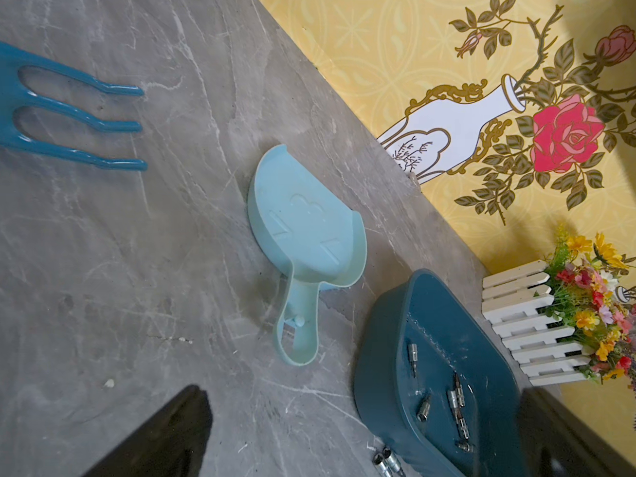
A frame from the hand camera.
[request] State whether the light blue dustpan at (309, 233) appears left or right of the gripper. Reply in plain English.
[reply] The lateral correction needed for the light blue dustpan at (309, 233) is to the left.
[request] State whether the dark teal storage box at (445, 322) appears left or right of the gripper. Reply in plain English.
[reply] The lateral correction needed for the dark teal storage box at (445, 322) is to the right.
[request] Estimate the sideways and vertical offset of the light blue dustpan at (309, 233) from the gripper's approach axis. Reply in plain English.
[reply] In the gripper's frame, pointing the fingers straight at the light blue dustpan at (309, 233) calls for a shift of 2.0 in left and 3.0 in down.
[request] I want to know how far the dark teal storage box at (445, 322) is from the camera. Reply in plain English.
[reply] The camera is separated from the dark teal storage box at (445, 322) by 16.1 in.
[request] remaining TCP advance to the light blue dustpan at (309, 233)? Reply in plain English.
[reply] The fingertips would come level with the light blue dustpan at (309, 233) after a forward move of 9.3 in.
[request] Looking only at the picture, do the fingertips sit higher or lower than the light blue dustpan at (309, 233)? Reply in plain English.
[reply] The fingertips are lower in the picture.
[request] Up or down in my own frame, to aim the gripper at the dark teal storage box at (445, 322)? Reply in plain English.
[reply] In the end effector's frame, pointing straight at the dark teal storage box at (445, 322) requires the gripper to move down.
